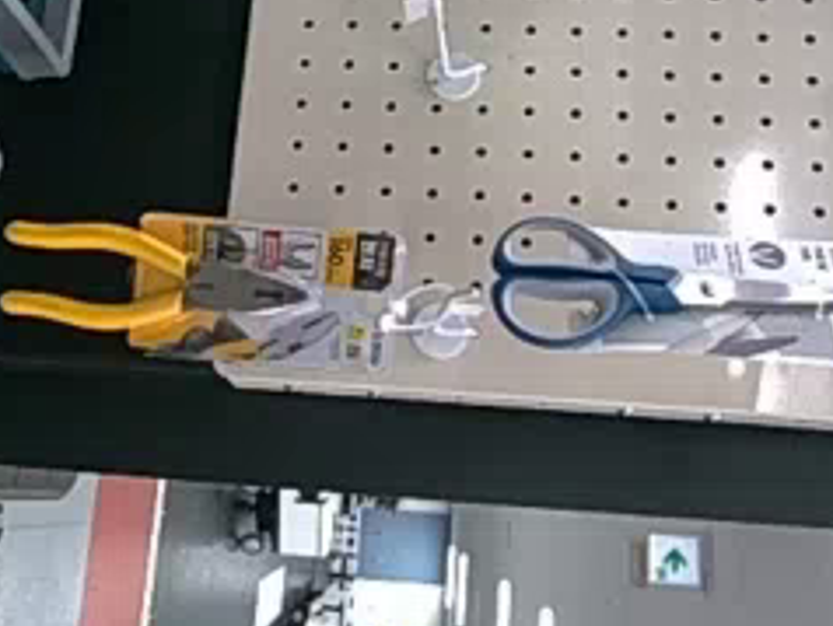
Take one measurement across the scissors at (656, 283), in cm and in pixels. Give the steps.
Actual span ~ 15.1 cm
Opposite edges: (495, 283), (810, 283)
Apparent span = 810 - 495 = 315 px
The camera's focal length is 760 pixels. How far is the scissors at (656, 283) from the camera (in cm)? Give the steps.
Distance from the camera = focal length * actual span / apparent span = 760 * 15.1 / 315 = 36.4 cm
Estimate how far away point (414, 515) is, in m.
4.537
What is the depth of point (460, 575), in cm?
438.0
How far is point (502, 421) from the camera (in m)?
0.472
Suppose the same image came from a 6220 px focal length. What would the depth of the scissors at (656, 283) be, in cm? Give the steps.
Distance from the camera = focal length * actual span / apparent span = 6220 * 15.1 / 315 = 298.2 cm
